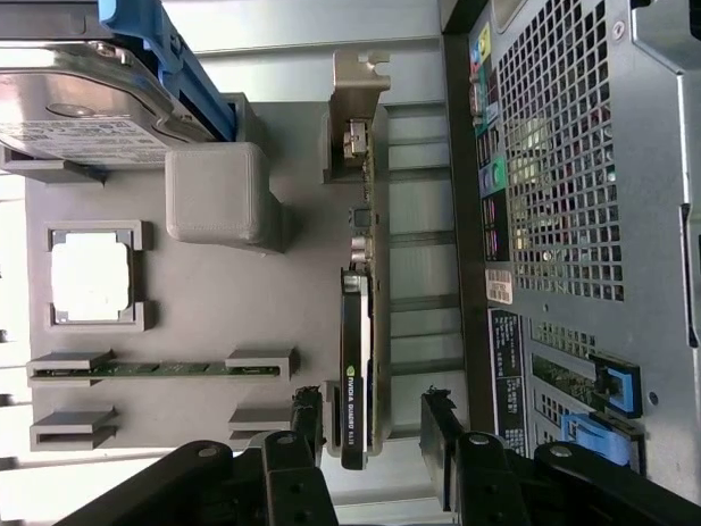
### Work out how far the gpu near (358, 369) is from the camera's viewpoint. [mm] No need to be exact. Format: JSON
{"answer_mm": 196}

### Which one is closer to the lens, the grey tray near (214, 290) or the point near (577, 165), in this image? Format: JSON
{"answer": "point near (577, 165)"}

### Estimate how far from the lens point (339, 25) is. [mm] No need to be exact. Format: JSON
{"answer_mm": 276}

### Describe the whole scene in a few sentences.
A grey fixture on the left holds computer parts, including a hard drive, a processor, a memory stick and an upright graphics card. On the right is a metal computer case with a perforated panel and colourful ports along its edge. Black gripper fingers come in from the bottom of the view.

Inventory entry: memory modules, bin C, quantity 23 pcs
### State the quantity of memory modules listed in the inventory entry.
The entry lists 23 pcs of memory modules.

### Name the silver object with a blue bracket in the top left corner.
A hard drive

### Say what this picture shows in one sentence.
A robot gripper's black fingers reach toward a graphics card standing in a grey holder of computer parts, next to a metal computer case.

